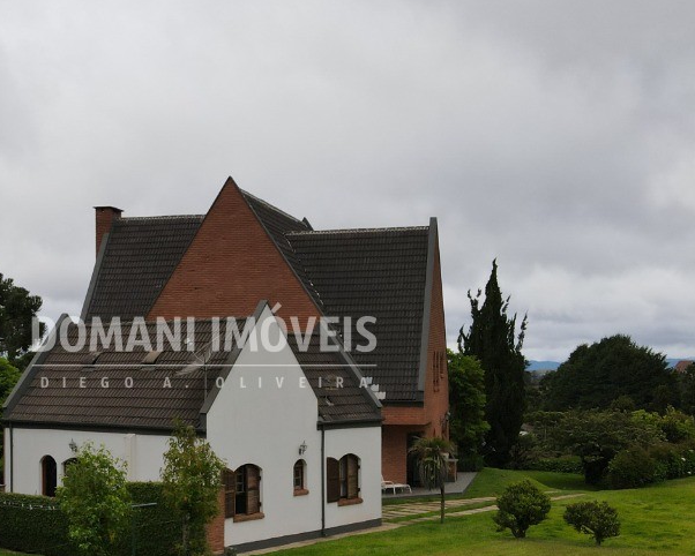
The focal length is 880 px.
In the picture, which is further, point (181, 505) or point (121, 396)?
point (121, 396)

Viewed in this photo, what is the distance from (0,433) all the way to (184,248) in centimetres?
941

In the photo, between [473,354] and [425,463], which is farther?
[473,354]

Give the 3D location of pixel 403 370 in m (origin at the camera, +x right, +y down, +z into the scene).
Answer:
(1.77, 3.12, 29.55)

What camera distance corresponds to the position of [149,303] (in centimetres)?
3019

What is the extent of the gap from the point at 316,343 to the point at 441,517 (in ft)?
19.5

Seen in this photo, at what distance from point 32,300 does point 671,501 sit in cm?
3630

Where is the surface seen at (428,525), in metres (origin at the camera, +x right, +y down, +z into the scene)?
(2.04, 6.38, 22.68)

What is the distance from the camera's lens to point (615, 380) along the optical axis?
81.2 meters

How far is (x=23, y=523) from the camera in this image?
63.6ft

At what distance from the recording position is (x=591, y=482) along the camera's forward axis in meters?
33.3

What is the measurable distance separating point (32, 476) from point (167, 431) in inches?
184

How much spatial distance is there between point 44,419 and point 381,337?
42.6ft

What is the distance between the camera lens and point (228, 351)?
66.0 feet

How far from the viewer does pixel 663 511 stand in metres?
24.6

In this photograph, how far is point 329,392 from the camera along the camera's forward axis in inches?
921

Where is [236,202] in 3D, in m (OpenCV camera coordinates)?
(-3.86, -2.56, 30.06)

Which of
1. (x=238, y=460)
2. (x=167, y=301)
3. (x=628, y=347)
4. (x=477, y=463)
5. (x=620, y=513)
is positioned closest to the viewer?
(x=238, y=460)

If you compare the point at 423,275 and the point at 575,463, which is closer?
the point at 423,275

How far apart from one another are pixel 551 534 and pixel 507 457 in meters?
21.9

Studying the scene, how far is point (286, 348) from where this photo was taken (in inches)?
834

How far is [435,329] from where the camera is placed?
31.9m

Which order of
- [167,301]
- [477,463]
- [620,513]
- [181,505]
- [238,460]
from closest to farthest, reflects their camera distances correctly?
1. [181,505]
2. [238,460]
3. [620,513]
4. [167,301]
5. [477,463]
